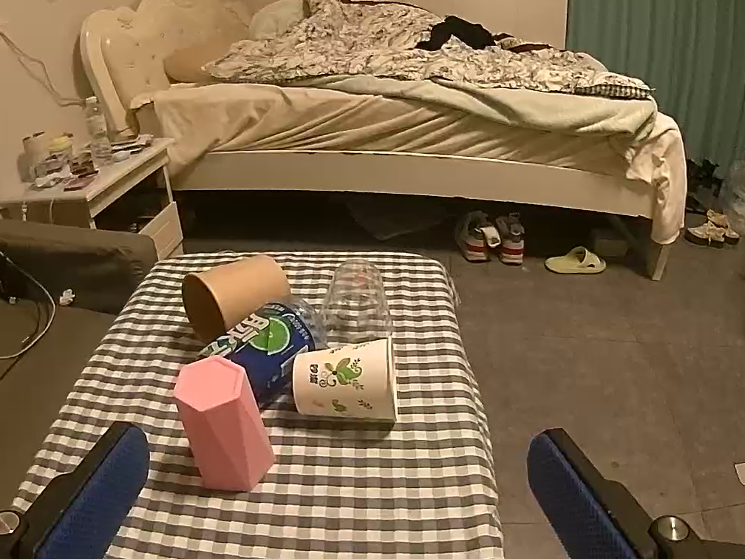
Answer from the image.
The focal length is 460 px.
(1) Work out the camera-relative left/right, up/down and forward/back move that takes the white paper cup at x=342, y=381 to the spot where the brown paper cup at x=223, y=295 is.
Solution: 0.11 meters left, then 0.07 meters up, then 0.06 meters forward.
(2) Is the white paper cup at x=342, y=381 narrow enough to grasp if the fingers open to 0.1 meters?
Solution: Yes.
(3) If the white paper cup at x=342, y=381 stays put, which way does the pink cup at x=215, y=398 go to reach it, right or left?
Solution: Right.
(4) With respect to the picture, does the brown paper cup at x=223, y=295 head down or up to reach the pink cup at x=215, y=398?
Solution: Down.
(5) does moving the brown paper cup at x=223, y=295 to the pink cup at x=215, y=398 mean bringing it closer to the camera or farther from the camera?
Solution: Closer.
